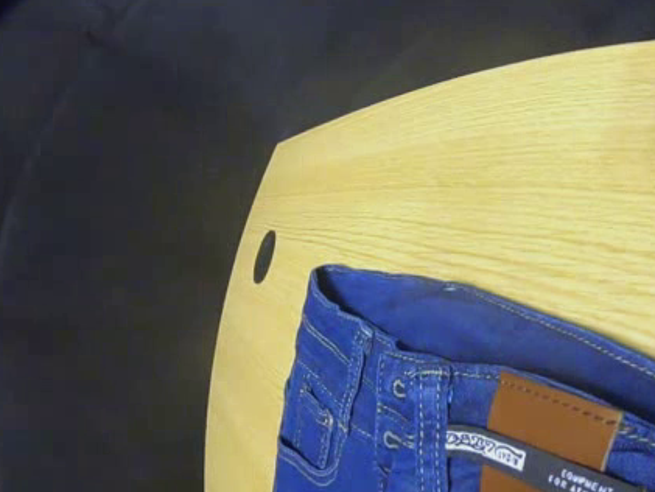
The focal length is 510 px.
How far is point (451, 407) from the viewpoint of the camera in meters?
0.139

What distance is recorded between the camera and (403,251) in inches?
9.88

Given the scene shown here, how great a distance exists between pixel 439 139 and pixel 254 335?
0.252m

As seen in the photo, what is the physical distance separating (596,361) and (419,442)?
0.209 feet

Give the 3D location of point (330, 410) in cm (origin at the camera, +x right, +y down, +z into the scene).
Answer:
(-0.2, 9.9, 26.4)

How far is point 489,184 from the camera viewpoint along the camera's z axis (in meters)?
0.208

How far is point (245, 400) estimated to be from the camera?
0.423 m

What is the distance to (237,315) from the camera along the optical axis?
490mm

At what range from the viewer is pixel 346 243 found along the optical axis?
1.033 feet

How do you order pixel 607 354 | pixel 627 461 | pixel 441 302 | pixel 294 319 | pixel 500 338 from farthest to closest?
1. pixel 294 319
2. pixel 441 302
3. pixel 500 338
4. pixel 607 354
5. pixel 627 461

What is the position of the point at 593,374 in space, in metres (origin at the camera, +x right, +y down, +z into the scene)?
(0.076, 0.041, 0.123)

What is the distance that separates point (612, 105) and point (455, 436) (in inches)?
5.74

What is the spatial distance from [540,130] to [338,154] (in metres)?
0.210

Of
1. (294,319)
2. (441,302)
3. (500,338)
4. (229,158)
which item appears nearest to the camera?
(500,338)

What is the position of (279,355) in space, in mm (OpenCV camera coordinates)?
(-38, 88, 368)

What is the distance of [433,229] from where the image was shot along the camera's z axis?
0.233 meters

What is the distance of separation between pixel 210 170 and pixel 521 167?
0.338 metres

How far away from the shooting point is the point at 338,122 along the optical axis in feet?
1.373

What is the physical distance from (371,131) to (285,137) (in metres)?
0.165

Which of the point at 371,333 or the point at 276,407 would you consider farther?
the point at 276,407

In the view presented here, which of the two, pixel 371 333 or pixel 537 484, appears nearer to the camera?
pixel 537 484

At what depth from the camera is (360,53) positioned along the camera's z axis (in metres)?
0.474
